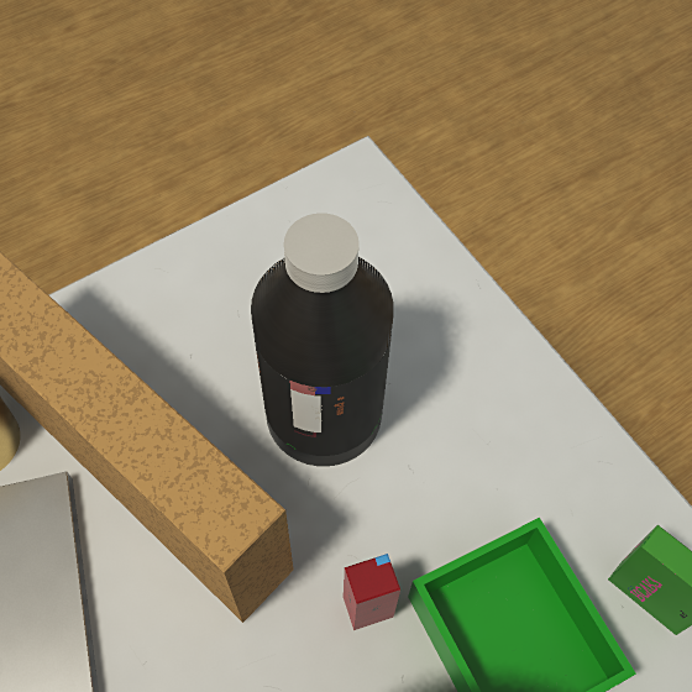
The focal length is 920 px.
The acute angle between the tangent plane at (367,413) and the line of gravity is 0°.
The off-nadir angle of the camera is 29°.
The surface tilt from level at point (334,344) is 59°.
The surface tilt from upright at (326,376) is 0°.
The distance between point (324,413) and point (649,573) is 7 inches.
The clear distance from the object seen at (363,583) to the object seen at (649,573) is 4 inches.
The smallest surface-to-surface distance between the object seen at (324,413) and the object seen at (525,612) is 3 inches.
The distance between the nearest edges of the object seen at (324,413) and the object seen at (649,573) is 5 inches.
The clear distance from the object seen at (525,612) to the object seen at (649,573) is 1 inch.
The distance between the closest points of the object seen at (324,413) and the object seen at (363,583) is 3 inches.
